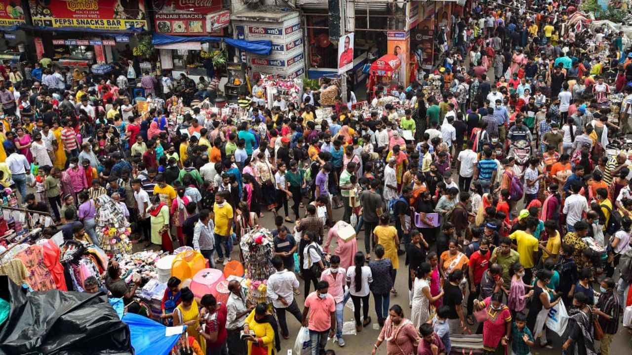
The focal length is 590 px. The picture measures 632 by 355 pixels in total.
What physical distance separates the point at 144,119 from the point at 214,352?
8.81 m

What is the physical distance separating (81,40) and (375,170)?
14079 millimetres

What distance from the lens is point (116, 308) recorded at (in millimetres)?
6984

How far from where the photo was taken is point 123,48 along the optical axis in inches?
861

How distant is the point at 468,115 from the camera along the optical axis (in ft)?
44.4

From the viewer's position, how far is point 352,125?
1336cm

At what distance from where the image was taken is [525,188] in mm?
10547

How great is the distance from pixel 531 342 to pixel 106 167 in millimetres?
8290

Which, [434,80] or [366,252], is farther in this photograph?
[434,80]

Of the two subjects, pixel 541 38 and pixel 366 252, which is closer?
pixel 366 252

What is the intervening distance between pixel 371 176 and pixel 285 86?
793 cm

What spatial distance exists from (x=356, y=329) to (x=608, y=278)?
11.1 feet

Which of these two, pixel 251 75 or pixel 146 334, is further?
pixel 251 75

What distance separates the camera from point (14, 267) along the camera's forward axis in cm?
766

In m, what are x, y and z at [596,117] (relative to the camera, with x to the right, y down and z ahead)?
(6.02, -1.29, 12.64)

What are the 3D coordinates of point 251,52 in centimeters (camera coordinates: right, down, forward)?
(-203, -396, 1856)

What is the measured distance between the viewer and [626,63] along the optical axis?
17500mm

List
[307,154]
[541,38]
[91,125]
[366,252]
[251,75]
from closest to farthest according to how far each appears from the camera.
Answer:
[366,252], [307,154], [91,125], [251,75], [541,38]

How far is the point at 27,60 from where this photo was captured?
73.2 ft

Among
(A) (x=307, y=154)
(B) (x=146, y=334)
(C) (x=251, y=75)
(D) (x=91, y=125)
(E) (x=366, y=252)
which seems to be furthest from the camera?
(C) (x=251, y=75)

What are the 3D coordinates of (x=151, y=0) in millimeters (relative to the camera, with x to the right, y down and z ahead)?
(-5460, -5870, 19516)

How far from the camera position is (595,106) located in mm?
13859

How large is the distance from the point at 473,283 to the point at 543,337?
46.1 inches
